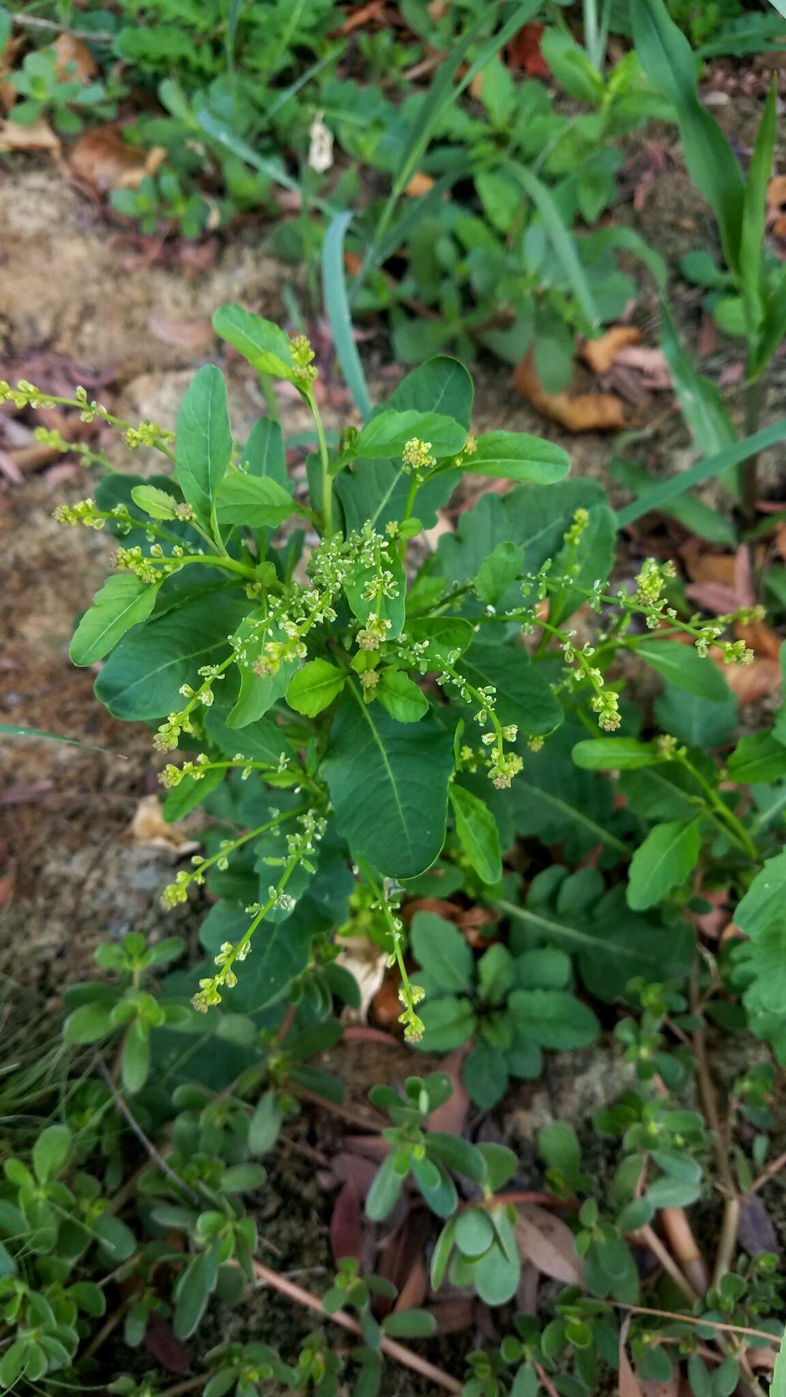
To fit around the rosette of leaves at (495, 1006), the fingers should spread 7.2 cm.
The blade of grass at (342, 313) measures 0.9 cm across.
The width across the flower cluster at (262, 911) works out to 1.0 cm.
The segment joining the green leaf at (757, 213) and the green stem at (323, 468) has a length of 21.1 cm.
